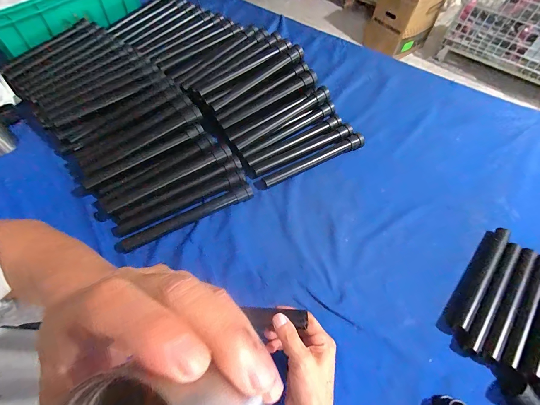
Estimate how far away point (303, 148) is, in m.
0.608
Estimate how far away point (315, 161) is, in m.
0.590
